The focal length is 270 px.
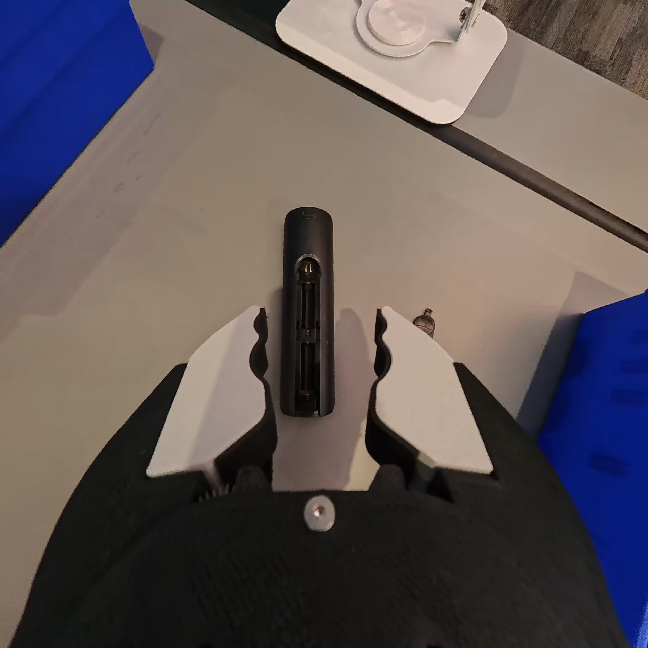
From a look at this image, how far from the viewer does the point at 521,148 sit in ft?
0.932

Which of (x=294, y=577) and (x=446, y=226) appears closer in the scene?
(x=294, y=577)

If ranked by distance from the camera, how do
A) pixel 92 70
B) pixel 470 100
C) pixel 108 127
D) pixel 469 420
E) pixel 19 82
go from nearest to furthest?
pixel 469 420 < pixel 19 82 < pixel 92 70 < pixel 108 127 < pixel 470 100

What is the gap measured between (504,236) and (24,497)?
462 mm

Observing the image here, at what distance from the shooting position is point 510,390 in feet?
0.784

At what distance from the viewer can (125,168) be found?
259 millimetres

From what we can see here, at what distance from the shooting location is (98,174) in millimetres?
257

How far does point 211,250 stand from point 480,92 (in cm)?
33.1

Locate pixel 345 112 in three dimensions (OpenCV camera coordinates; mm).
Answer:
(22, -220, 282)

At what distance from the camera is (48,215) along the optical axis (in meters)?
0.247

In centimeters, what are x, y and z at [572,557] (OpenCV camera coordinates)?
(4.4, 4.1, 4.8)

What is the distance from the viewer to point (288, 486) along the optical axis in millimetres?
217

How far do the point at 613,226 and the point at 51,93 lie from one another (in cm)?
51.5

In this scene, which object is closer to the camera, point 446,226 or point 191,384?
point 191,384

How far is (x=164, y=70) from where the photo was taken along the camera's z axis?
28.0cm

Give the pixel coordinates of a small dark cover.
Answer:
(425, 322)

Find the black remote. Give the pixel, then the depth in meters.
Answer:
(308, 315), 0.230 meters

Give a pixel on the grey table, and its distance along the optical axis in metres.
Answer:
(456,227), 0.264 metres

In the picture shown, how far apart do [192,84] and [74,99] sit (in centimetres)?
10.6

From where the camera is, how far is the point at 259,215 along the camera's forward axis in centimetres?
25.7
